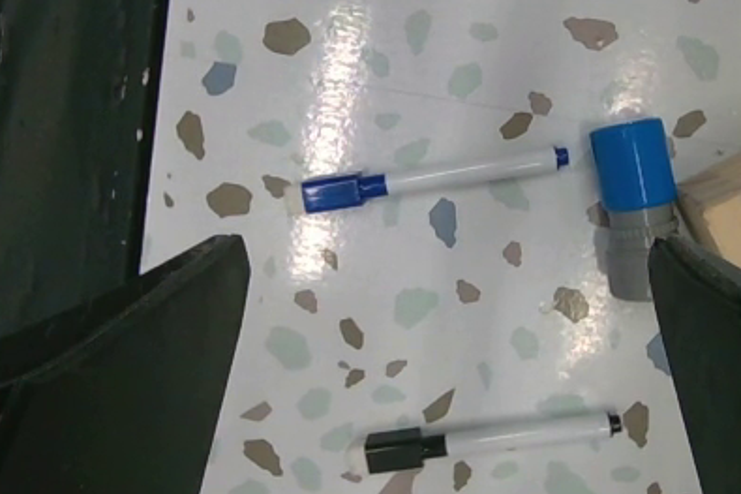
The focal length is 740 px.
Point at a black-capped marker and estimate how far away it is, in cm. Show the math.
Position in the image: (490, 438)
Edges: (365, 454), (622, 424)
Apparent span = √((622 - 365)² + (454 - 424)²) = 259 px
Real span ≈ 10.5 cm
Depth = focal length · real span / apparent span = 740 · 10.5 / 259 = 30.0 cm
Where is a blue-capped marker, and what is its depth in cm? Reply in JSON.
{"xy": [434, 179], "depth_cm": 29.2}
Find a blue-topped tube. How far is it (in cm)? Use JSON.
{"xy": [629, 196], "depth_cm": 26.6}
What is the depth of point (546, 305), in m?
0.299
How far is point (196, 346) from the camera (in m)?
0.122
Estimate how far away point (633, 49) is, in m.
0.285
